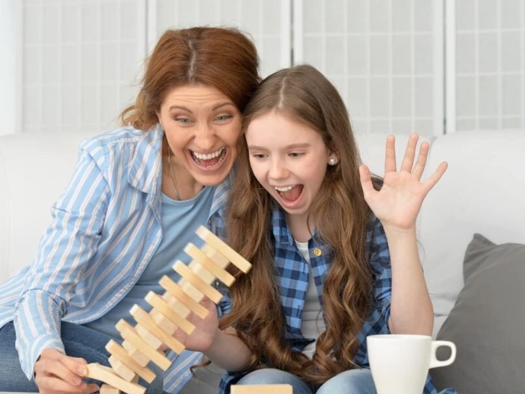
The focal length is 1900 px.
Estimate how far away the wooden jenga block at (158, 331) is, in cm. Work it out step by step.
Endpoints: (131, 310), (179, 353)
Physical size ≈ 8.0 cm
Size in the image = √((179 − 131)² + (353 − 310)²) = 64 px
Depth = focal length × physical size ÷ size in the image = 1900 × 8.0 ÷ 64 = 237.5 cm
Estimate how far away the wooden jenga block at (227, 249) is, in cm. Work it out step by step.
Endpoints: (197, 229), (249, 270)
Physical size ≈ 8.0 cm
Size in the image = √((249 − 197)² + (270 − 229)²) = 66 px
Depth = focal length × physical size ÷ size in the image = 1900 × 8.0 ÷ 66 = 230.3 cm
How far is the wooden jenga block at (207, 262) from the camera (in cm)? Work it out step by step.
Endpoints: (185, 249), (232, 283)
Physical size ≈ 7.1 cm
Size in the image = √((232 − 185)² + (283 − 249)²) = 58 px
Depth = focal length × physical size ÷ size in the image = 1900 × 7.1 ÷ 58 = 232.6 cm
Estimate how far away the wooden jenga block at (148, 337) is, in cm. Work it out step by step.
Endpoints: (134, 326), (160, 347)
Physical size ≈ 4.1 cm
Size in the image = √((160 − 134)² + (347 − 326)²) = 33 px
Depth = focal length × physical size ÷ size in the image = 1900 × 4.1 ÷ 33 = 236.1 cm
